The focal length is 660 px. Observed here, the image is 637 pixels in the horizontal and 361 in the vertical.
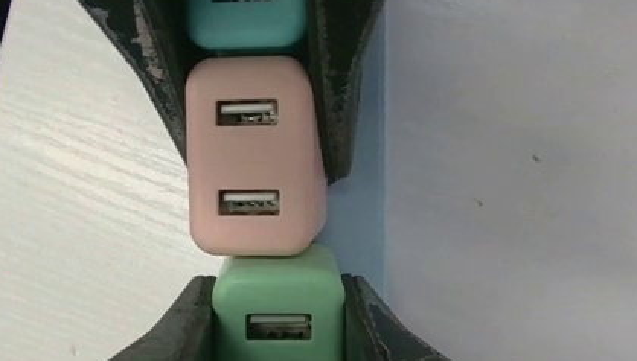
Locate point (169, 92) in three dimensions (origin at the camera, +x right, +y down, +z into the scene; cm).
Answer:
(-3.0, -1.8, 13.3)

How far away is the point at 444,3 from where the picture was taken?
19.6 cm

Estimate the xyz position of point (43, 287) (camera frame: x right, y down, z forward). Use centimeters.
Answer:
(-9.4, 3.6, 21.8)

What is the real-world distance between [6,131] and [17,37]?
1.22 inches

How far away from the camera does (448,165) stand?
20.0 centimetres

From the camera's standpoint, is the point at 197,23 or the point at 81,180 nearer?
the point at 197,23

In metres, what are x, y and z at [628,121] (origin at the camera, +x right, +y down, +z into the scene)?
(0.089, -0.017, 0.194)

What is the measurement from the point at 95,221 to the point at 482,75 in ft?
0.428

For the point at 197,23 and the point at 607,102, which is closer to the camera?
the point at 197,23

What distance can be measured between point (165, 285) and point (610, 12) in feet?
0.516

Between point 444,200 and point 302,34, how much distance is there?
0.090 meters

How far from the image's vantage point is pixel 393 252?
20.4 cm

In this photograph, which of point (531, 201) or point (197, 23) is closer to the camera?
point (197, 23)

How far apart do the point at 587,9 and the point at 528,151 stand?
43 millimetres

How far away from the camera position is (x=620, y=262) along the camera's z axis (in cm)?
19.7

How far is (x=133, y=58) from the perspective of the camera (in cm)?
12.6

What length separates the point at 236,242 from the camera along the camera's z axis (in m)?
0.126

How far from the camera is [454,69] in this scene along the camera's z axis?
198mm

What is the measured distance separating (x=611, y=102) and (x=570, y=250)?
1.75 inches

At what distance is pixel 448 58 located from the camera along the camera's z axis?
7.77 inches

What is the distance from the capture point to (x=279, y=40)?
128 mm
